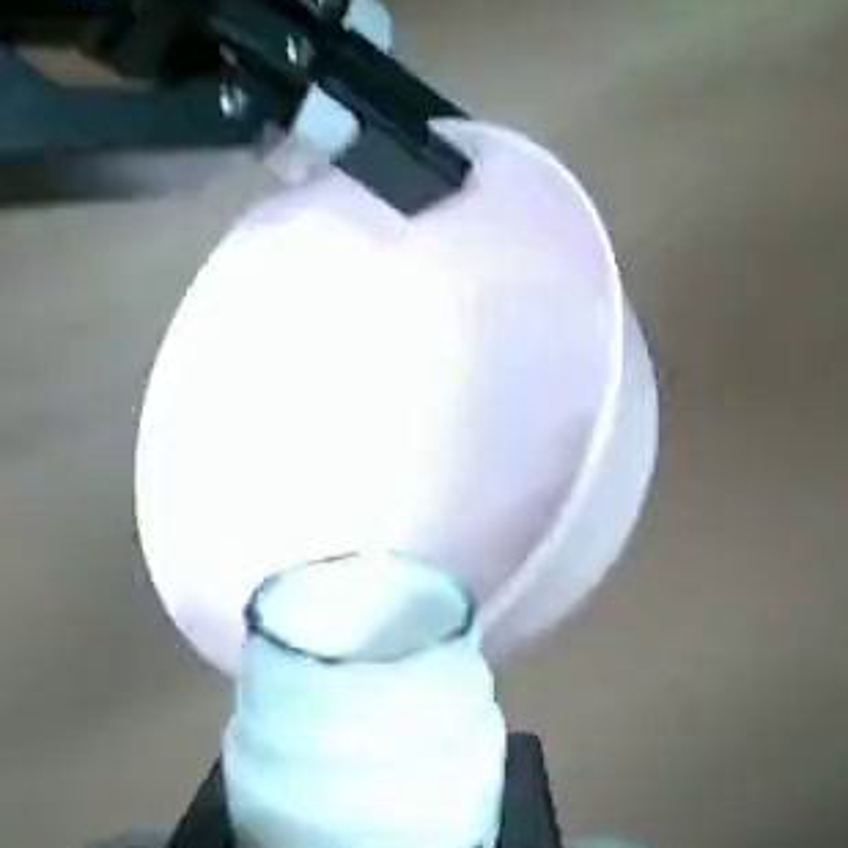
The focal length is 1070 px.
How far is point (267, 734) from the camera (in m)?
0.11
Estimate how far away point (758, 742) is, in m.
0.40
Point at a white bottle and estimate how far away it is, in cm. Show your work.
Location: (369, 728)
Edges: (231, 815), (498, 815)
Size in pixels = 498 − 231 = 267 px
True size ≈ 2.9 cm
Distance from the camera = focal length × true size ÷ size in pixels = 1070 × 2.9 ÷ 267 = 11.6 cm
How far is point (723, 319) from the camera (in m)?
0.51
